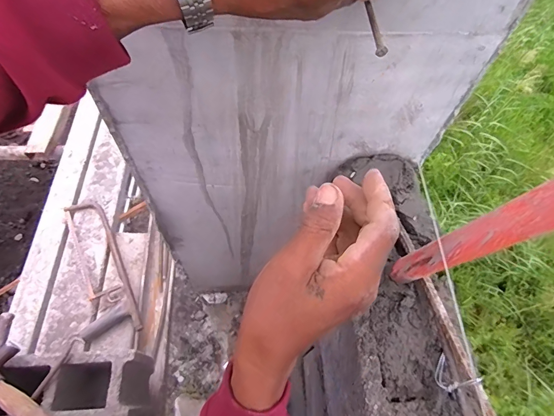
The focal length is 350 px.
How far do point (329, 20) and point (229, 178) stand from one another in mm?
265

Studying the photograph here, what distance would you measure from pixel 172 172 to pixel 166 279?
605 mm

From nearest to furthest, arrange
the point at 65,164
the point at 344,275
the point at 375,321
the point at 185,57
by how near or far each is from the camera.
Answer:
1. the point at 344,275
2. the point at 185,57
3. the point at 375,321
4. the point at 65,164

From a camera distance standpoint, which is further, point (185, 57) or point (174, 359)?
point (174, 359)

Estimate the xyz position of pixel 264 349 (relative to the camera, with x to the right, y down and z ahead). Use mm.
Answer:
(-9, 96, 240)

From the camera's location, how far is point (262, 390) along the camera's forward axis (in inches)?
9.89

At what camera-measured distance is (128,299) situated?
934 millimetres

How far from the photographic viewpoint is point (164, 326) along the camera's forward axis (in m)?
0.94

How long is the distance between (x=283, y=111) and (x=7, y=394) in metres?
0.69

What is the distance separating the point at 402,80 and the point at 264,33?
0.511 feet

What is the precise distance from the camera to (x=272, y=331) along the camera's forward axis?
0.24 meters

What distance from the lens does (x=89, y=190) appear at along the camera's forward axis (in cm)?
111.7

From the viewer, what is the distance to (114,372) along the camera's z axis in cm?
68.8

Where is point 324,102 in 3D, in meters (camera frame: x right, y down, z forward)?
(0.052, -0.116, 0.389)

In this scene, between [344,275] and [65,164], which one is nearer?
[344,275]

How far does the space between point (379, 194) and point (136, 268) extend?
0.91 meters

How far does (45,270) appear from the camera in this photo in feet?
3.27

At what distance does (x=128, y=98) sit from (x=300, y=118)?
0.19 metres

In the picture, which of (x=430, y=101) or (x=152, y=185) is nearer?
(x=430, y=101)

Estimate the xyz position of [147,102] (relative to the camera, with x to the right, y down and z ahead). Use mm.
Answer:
(-144, -117, 391)

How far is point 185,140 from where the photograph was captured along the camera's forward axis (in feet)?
1.44

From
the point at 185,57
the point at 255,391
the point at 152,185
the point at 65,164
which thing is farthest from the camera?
the point at 65,164

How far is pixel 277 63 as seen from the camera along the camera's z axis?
0.34 m
